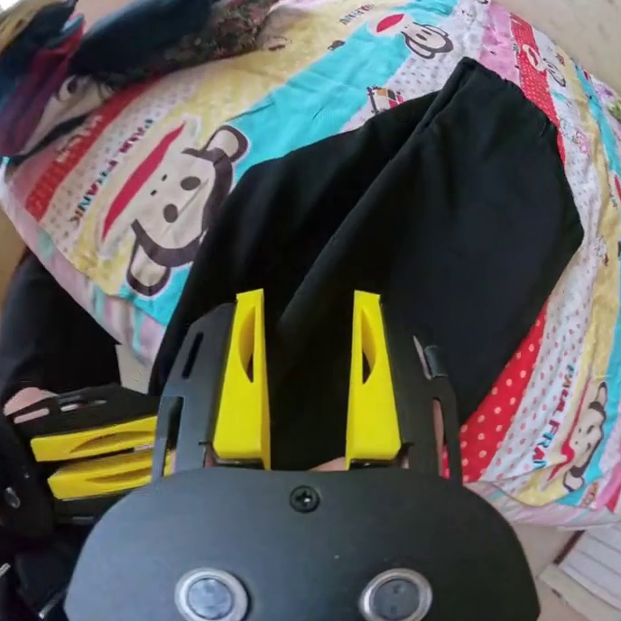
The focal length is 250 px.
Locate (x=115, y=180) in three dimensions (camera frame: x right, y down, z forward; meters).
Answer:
(-0.269, -0.177, 0.256)

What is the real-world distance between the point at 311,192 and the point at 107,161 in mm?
323

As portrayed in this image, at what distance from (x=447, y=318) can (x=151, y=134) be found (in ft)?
1.49

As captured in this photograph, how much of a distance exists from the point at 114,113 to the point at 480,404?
71.5 centimetres

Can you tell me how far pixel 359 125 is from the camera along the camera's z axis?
284 millimetres

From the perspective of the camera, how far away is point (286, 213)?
0.753ft

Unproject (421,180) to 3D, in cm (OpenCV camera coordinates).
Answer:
(11.9, -13.7, 23.4)

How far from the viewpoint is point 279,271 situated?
23.3cm

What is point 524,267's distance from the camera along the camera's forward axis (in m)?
0.23

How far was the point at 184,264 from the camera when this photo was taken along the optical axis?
24.7 centimetres

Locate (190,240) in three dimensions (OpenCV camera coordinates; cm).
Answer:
(-13.1, -7.6, 25.0)

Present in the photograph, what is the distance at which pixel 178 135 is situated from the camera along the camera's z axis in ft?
0.88

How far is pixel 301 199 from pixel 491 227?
0.21 meters

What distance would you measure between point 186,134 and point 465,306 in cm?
40.5

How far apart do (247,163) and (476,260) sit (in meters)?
0.28

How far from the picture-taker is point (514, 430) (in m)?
0.23

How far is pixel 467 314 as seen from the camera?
0.23m

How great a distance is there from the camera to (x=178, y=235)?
251 mm
